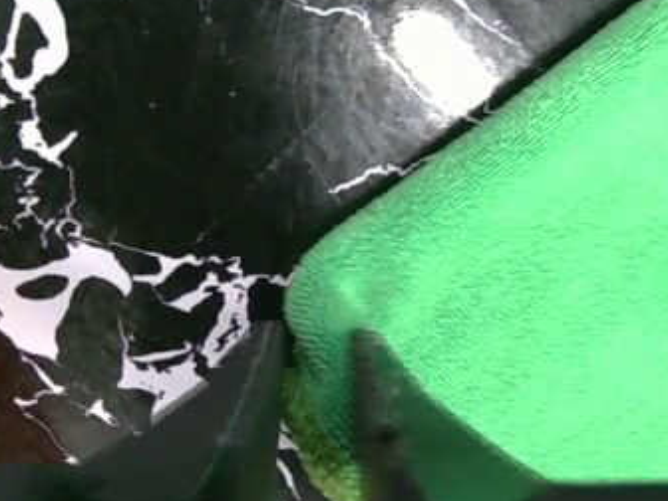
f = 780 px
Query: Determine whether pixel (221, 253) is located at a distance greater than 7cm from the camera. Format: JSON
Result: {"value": true}
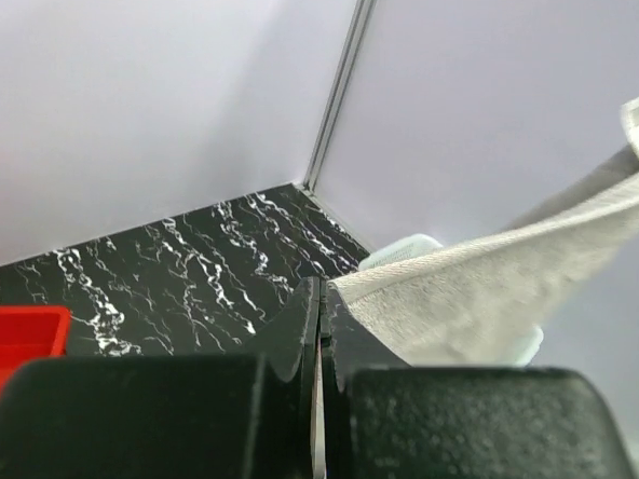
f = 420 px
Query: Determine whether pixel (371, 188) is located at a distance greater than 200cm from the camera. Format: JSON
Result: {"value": false}
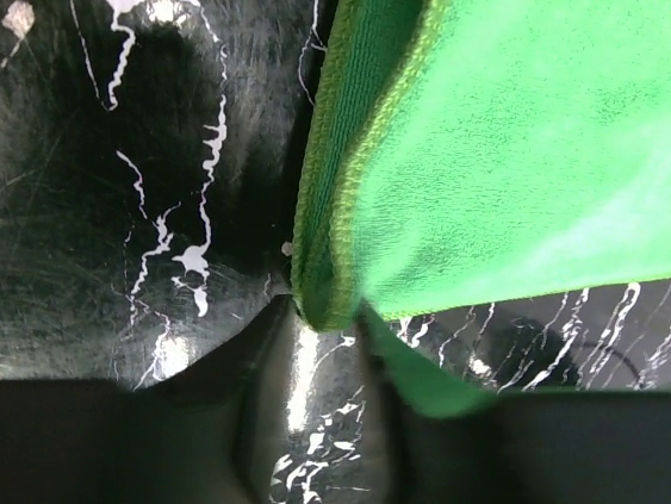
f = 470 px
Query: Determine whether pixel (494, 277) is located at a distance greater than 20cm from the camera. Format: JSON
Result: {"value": false}
